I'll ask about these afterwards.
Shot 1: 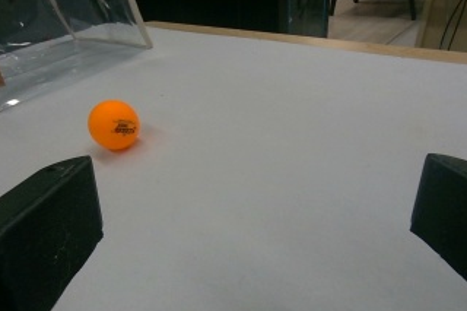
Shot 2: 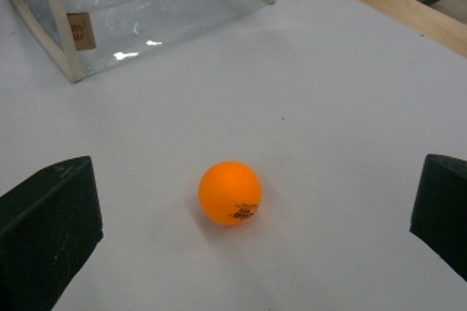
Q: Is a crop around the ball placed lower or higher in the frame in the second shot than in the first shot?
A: lower
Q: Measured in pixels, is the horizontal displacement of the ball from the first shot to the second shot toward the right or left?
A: right
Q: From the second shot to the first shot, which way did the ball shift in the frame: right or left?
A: left
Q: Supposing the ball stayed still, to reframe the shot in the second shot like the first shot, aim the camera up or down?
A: down
